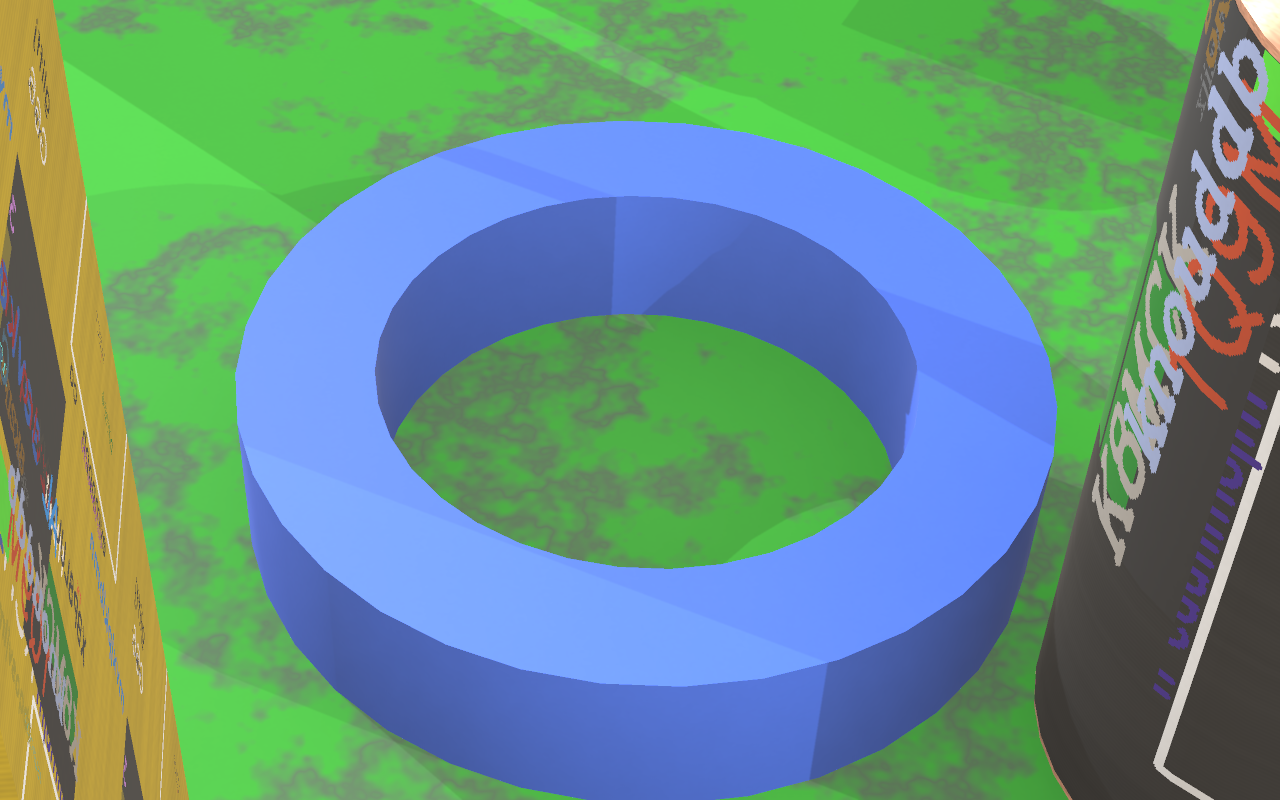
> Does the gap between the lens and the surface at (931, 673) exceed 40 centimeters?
No.
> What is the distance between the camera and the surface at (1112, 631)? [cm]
26
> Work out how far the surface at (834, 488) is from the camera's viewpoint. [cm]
32
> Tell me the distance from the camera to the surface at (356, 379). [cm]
30
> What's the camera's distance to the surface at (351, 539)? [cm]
28
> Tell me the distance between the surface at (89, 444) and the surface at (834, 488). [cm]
16
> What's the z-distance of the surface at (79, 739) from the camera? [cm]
17
